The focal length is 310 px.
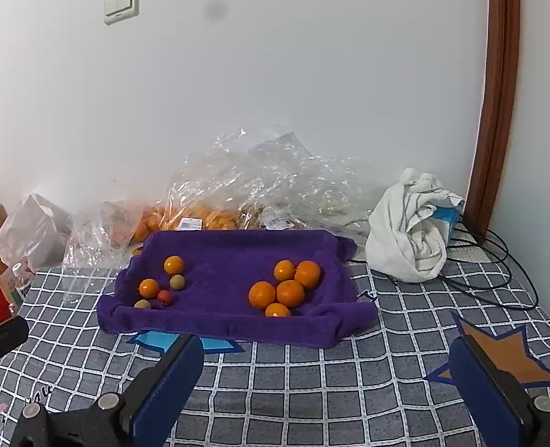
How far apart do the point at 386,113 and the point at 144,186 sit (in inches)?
22.36

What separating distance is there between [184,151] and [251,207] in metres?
0.21

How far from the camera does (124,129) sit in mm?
639

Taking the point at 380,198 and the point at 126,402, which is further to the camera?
the point at 380,198

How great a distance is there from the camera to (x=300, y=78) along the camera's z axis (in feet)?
1.88

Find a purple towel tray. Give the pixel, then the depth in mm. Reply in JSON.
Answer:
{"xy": [229, 316], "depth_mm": 385}

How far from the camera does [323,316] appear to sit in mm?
367

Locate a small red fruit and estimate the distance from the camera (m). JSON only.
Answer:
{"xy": [165, 297], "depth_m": 0.447}

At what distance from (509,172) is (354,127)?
0.35 metres

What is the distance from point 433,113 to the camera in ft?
1.89

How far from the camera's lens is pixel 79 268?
534mm

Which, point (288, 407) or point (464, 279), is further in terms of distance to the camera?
point (464, 279)

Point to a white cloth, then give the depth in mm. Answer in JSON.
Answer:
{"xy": [414, 235], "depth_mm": 473}

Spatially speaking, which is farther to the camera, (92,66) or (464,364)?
(92,66)

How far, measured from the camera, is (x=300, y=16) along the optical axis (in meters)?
0.51

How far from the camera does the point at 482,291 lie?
16.39 inches

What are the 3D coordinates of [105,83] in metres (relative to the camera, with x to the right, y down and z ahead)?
(-0.397, -0.321, 0.587)

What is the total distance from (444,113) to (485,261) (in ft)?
1.07

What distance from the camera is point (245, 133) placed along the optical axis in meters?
0.63

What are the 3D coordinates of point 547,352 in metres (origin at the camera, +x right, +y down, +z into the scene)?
(0.372, 0.175, 0.280)
